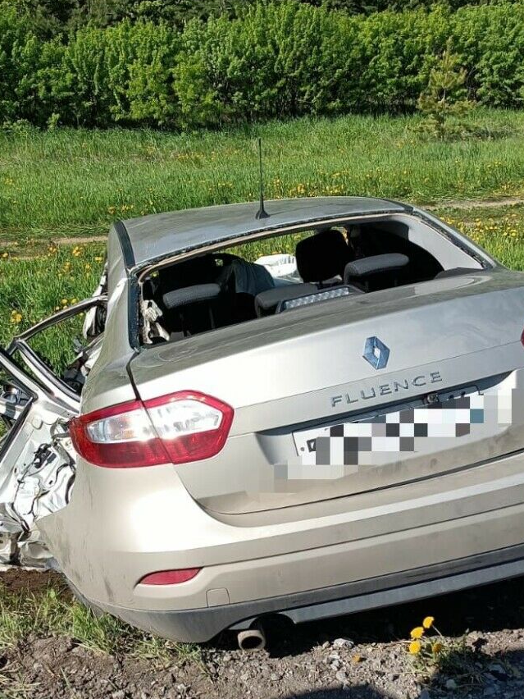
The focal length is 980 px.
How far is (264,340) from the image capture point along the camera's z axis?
286 centimetres

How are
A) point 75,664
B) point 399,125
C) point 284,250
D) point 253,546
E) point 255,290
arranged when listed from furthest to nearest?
point 399,125 > point 284,250 > point 255,290 > point 75,664 > point 253,546

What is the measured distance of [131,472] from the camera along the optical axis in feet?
9.11

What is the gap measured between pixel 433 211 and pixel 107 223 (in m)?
4.60

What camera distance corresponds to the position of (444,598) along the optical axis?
3.61 m

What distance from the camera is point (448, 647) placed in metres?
3.26

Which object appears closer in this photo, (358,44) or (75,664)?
(75,664)

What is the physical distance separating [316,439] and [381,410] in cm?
20

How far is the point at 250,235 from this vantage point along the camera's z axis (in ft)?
12.0

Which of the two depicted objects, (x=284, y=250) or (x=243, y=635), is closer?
(x=243, y=635)

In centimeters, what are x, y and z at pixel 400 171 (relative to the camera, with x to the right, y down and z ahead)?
(230, -297, 1694)

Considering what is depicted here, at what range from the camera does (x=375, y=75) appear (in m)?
30.6

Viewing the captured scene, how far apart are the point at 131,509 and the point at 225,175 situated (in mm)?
14676

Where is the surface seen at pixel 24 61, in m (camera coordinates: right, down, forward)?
(-6.58, -7.92, 27.30)

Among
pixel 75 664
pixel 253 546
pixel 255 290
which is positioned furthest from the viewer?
pixel 255 290

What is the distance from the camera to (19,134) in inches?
1016

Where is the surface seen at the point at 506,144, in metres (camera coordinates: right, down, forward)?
(5.18, -4.33, 21.81)

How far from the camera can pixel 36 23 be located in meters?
36.1

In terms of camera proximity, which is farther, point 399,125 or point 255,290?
point 399,125

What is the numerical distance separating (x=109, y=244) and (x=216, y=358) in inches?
71.9

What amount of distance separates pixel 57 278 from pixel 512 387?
5.87m

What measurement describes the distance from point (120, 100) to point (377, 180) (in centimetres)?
1418

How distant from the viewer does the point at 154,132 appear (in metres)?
26.2
